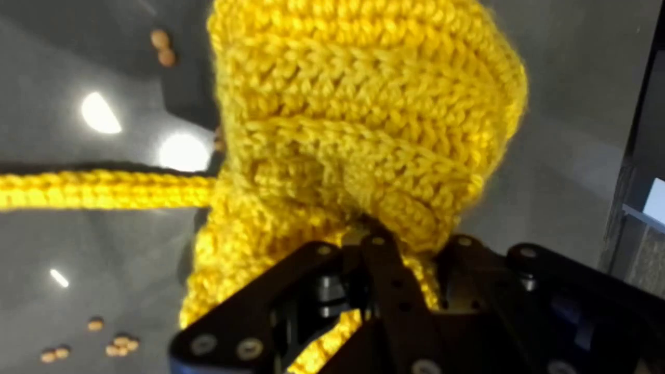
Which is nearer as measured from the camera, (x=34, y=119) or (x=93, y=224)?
(x=34, y=119)

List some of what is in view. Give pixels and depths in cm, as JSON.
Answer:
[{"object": "narrow strap", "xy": [104, 190], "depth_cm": 14.3}]

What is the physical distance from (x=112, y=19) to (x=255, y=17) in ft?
0.161

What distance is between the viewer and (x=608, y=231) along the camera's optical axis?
305mm

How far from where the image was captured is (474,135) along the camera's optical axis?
0.415 feet

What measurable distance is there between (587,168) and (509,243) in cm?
7.0

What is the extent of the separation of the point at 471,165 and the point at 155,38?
4.57 inches

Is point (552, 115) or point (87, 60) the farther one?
point (552, 115)

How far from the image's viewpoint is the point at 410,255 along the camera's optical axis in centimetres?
12.8

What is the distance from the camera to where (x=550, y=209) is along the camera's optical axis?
26.2cm

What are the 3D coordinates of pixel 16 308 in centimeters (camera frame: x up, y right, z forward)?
(-5.1, -13.3, 16.1)

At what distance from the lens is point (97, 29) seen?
12.4 cm

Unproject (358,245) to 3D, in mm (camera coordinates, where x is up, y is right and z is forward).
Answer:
(-20, 9, 130)

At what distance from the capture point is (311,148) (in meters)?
0.123

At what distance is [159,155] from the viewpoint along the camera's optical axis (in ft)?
0.494

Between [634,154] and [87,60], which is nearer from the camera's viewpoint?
[87,60]

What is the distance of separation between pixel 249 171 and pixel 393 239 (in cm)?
5.4

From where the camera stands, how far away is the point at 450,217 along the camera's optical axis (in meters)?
0.130
